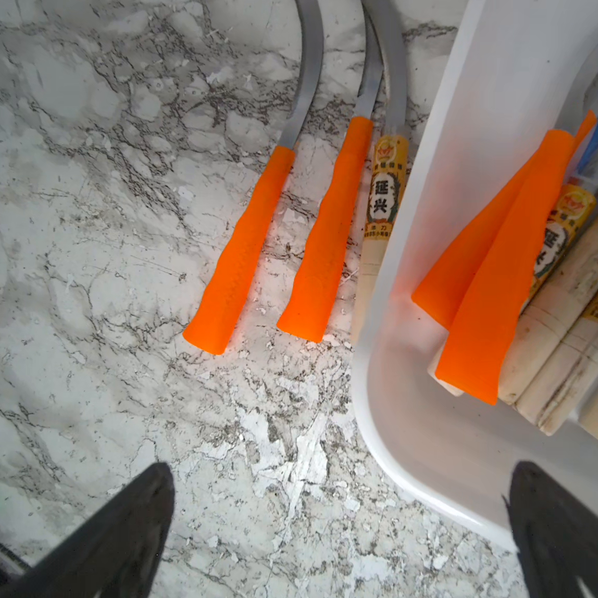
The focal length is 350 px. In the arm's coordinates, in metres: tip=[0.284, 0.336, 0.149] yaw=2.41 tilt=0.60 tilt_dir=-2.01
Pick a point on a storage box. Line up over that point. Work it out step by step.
Storage box: pixel (377, 398)
Going straight down, the gripper lands at: (362, 419)
Offset right in the image ≈ 0.007 m
Offset up in the image ≈ 0.009 m
Image right, in the arm's axes = (cos(yaw), sin(yaw)) = (cos(2.41), sin(2.41)) = (-0.744, 0.668)
Image up, in the arm's axes = (-sin(yaw), cos(yaw)) = (-0.668, -0.744)
Move = offset right * image right + offset up * image up = 0.007 * (-0.744, 0.668) + 0.009 * (-0.668, -0.744) = (-0.011, -0.002) m
Target = tip + move = (0.284, 0.336) + (-0.011, -0.002) = (0.273, 0.334) m
Length of the move = sqrt((-0.011)^2 + (-0.002)^2) = 0.011 m
Lined up already (within 0.02 m)? 0.011 < 0.02, so yes
